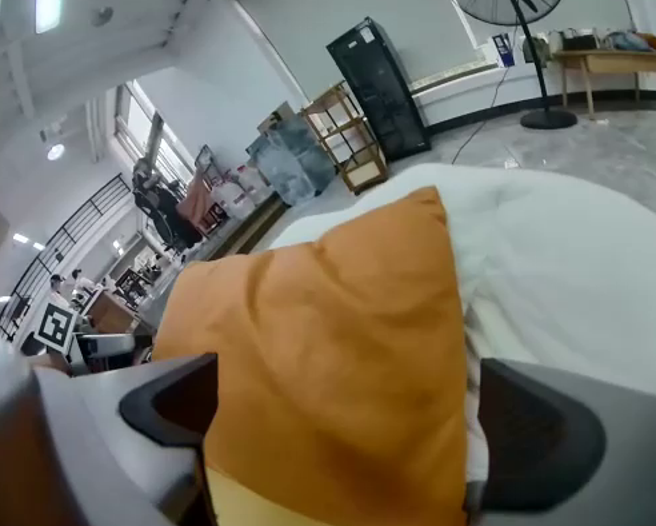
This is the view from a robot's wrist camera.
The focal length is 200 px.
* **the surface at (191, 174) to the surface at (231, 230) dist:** 10.5 ft
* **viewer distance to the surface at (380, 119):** 4.4 ft
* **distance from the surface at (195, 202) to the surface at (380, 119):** 8.3 ft
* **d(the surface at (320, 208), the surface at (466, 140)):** 4.1 ft
